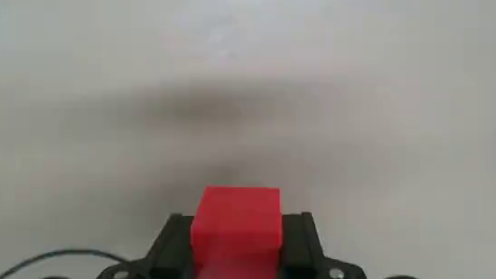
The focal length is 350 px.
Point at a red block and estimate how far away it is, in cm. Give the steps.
Position in the image: (249, 261)
Opposite edges: (191, 242), (280, 245)
Apparent span = sqrt((280 - 191)**2 + (245 - 242)**2) = 89 px
Real span ~ 3.0 cm
Depth = focal length * real span / apparent span = 350 * 3.0 / 89 = 11.8 cm
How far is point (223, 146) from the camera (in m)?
0.248
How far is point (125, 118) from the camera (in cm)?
23.9
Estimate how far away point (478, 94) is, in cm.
25.1
